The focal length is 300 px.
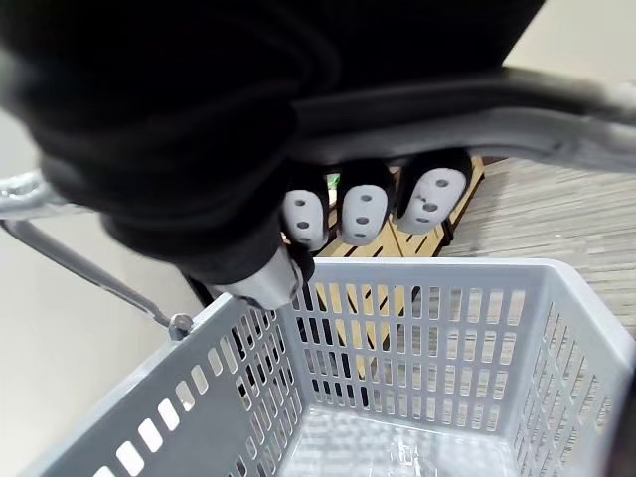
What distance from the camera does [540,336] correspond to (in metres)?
0.23

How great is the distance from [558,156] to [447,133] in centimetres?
2.6

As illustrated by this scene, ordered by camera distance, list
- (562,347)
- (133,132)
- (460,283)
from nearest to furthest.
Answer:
(133,132)
(562,347)
(460,283)

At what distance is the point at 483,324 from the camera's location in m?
0.26

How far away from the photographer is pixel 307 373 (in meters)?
0.33

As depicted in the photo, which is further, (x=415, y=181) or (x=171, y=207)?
(x=415, y=181)

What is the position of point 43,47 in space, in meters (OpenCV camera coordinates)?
(-0.035, -0.027, 0.039)

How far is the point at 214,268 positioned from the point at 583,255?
4.903 ft

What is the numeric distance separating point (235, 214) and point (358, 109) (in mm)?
34

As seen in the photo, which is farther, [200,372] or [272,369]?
[272,369]

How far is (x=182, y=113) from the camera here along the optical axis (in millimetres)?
48

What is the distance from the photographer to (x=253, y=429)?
28.0 cm

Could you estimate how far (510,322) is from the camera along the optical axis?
24.9 centimetres

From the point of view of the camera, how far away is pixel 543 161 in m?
0.07

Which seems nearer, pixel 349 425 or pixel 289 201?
pixel 289 201

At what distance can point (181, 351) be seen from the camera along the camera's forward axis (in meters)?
0.20

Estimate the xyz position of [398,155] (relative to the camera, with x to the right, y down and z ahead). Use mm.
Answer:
(22, -23, 73)

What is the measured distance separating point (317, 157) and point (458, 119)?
32 millimetres

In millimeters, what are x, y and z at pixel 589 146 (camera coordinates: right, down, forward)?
(59, -22, 62)

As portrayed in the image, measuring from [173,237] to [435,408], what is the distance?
1.050 ft

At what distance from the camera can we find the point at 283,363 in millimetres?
313

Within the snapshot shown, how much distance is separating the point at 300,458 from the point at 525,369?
23.9cm

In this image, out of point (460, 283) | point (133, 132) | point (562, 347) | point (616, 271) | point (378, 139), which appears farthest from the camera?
point (616, 271)
